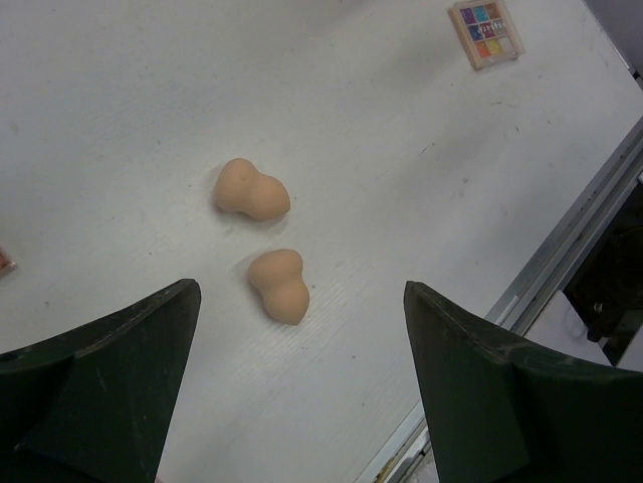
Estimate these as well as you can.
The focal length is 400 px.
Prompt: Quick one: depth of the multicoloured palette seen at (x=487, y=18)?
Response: The depth is 42.7 centimeters.

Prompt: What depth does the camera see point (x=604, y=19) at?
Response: Roughly 53.6 centimeters.

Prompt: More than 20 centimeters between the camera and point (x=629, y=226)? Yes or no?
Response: yes

